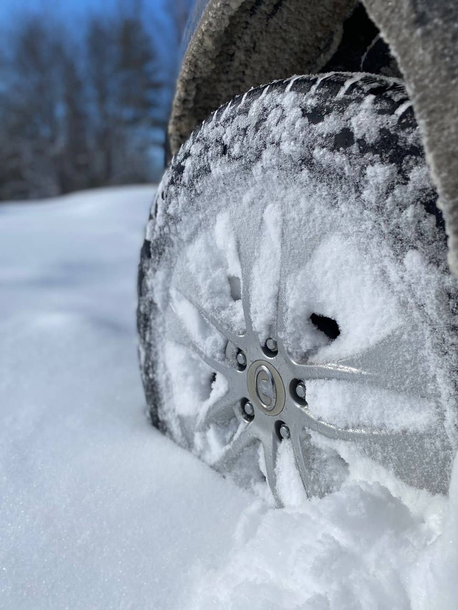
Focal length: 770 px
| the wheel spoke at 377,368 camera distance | 799 mm. |
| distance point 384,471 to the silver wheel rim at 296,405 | 128 mm. |
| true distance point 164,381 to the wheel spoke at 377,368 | 394 mm. |
